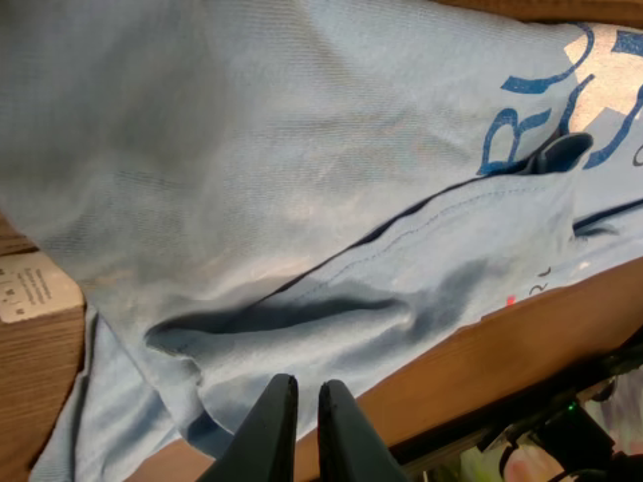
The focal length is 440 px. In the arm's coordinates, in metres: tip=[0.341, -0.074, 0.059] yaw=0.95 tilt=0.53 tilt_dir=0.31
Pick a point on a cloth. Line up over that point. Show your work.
Cloth: at (253, 155)
Going straight down, the gripper lands at: (219, 213)
Error right in the image ≈ 0.014 m
Error up in the image ≈ 0.017 m
Image right, in the arm's axes = (cos(yaw), sin(yaw)) = (cos(0.95), sin(0.95)) = (0.582, 0.813)
Image up, in the arm's axes = (-sin(yaw), cos(yaw)) = (-0.813, 0.582)
Move = error right * image right + error up * image up = 0.014 * (0.582, 0.813) + 0.017 * (-0.813, 0.582) = (-0.006, 0.021) m
Target = tip + move = (0.341, -0.074) + (-0.006, 0.021) = (0.335, -0.053) m
Length of the move = sqrt((-0.006)^2 + 0.021^2) = 0.022 m
Lined up before moving (within 0.02 m)? 0.022 >= 0.02, so no
